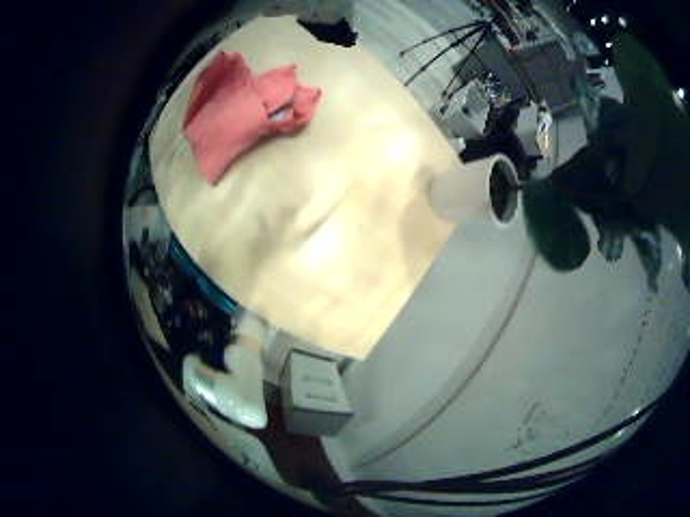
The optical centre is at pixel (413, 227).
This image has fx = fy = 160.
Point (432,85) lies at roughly 132.6 centimeters from the camera.
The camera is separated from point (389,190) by 43.2 centimeters.
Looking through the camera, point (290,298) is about 31.4 centimeters away.
